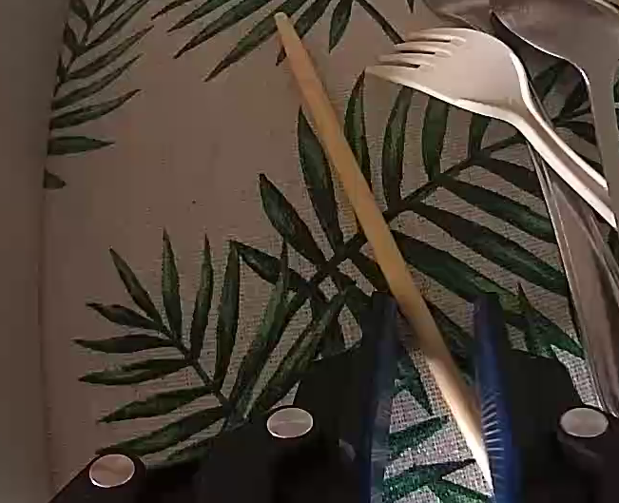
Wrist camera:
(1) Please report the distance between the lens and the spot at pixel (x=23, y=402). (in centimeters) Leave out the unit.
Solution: 12.9
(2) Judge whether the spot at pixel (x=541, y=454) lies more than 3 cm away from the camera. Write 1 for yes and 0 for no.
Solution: 1
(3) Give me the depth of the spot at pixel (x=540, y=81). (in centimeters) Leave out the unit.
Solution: 14.7
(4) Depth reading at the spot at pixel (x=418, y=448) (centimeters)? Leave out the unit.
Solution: 12.3
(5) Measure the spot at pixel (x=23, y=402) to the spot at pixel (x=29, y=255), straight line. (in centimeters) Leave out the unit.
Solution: 4.0
